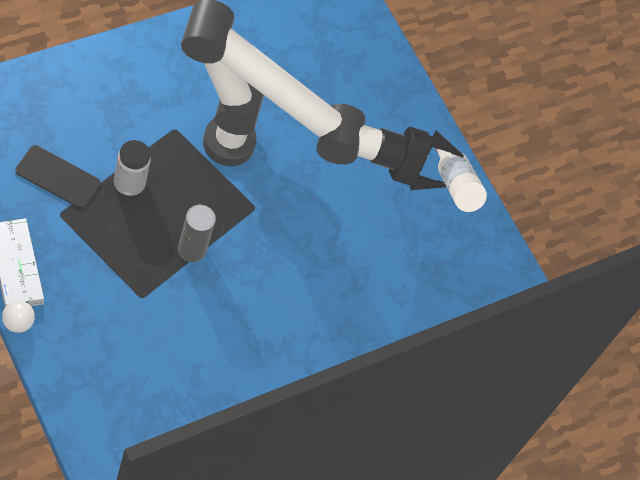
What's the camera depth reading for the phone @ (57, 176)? Roughly 3.16 m.
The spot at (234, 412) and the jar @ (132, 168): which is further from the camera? The jar @ (132, 168) is deeper.
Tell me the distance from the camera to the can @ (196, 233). Looks like 3.04 m.
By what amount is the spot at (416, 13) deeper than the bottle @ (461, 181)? My estimate is 1.36 m.
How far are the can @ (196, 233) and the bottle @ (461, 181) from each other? 0.49 m
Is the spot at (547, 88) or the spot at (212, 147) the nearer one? The spot at (212, 147) is in front.
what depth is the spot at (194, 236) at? Approximately 3.05 m.
